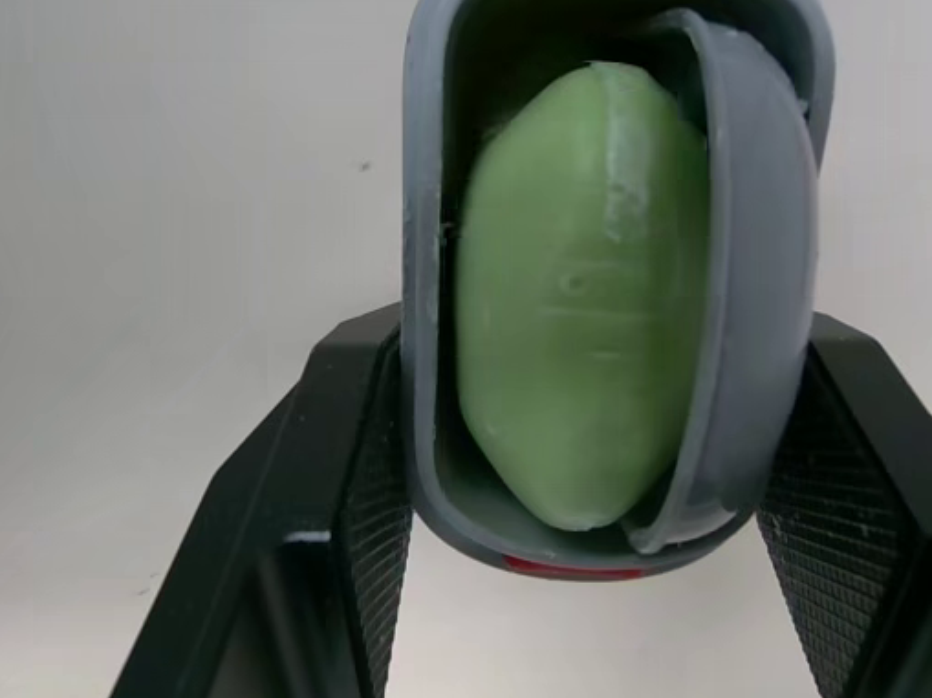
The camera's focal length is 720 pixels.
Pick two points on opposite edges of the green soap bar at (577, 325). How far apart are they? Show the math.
True span ≈ 4.5 cm
Opposite edges: (564, 530), (595, 62)
Span in pixels = √((595 − 564)² + (530 − 62)²) = 469 px
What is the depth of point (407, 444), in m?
0.073
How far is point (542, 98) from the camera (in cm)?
6.5
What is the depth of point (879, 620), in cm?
6.1
